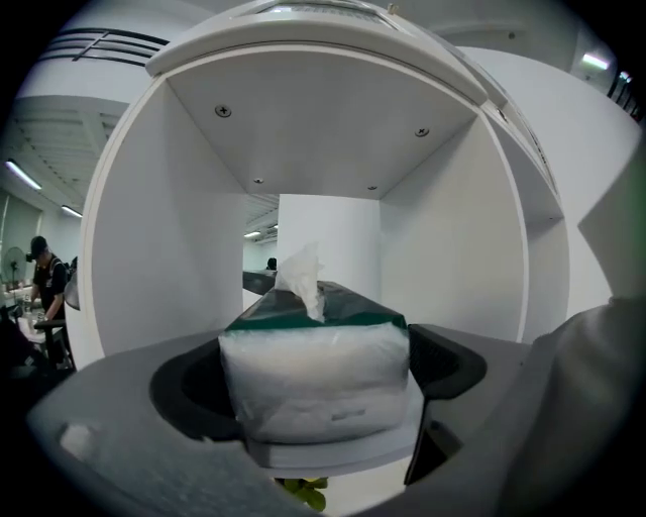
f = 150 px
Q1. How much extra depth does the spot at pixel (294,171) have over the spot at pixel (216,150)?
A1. 63 mm

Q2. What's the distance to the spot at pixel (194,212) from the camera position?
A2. 115 mm

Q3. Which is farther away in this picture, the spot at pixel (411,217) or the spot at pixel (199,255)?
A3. The spot at pixel (411,217)

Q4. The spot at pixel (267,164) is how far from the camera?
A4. 171 mm

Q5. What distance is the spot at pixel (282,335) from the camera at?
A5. 65 mm

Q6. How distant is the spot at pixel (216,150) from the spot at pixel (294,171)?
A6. 101 mm

